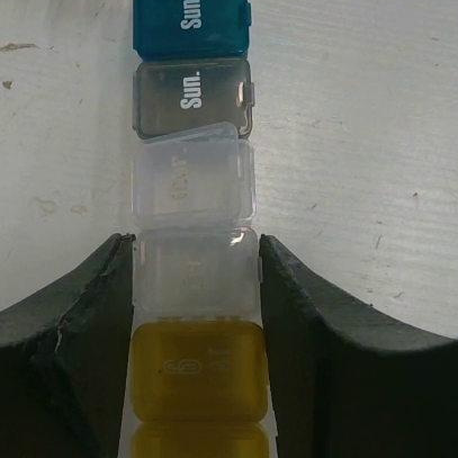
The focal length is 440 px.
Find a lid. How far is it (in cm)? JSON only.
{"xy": [179, 96], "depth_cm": 14.6}
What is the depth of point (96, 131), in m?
0.17
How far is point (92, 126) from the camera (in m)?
0.17
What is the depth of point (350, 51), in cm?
16.7
